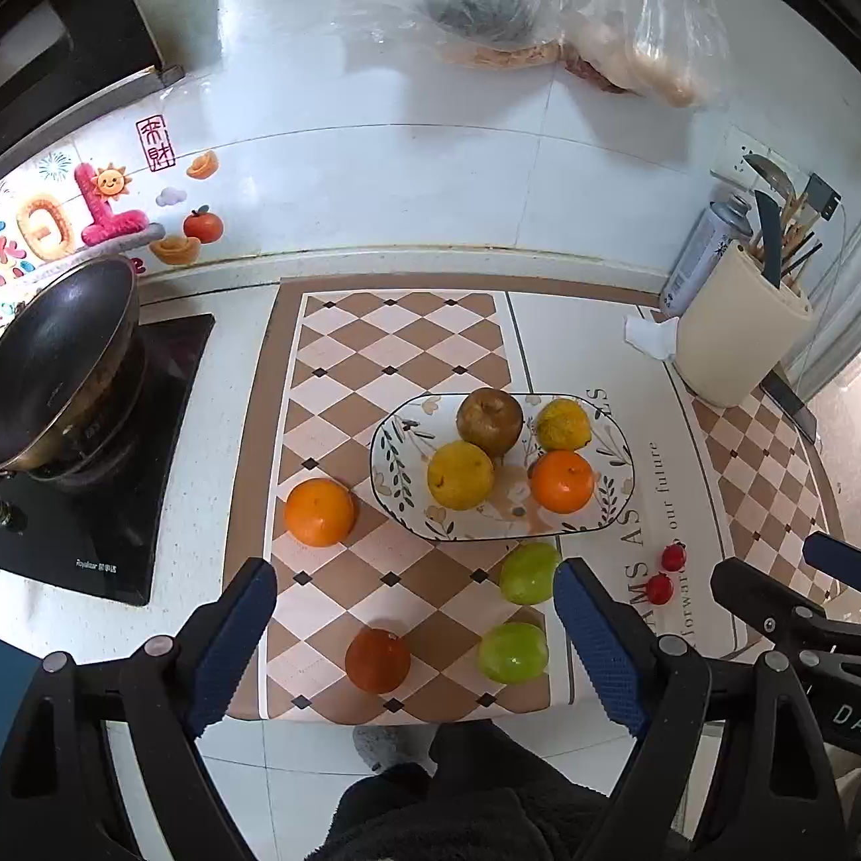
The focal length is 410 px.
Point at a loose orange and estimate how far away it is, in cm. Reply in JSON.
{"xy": [318, 512], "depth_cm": 34.8}
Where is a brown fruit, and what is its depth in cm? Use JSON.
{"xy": [491, 422], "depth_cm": 37.4}
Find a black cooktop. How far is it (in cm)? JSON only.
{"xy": [98, 531], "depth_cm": 36.6}
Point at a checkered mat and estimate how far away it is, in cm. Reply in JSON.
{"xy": [411, 358], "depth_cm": 48.7}
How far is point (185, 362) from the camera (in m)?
0.479
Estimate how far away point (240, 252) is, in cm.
50.9
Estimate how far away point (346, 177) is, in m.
0.423
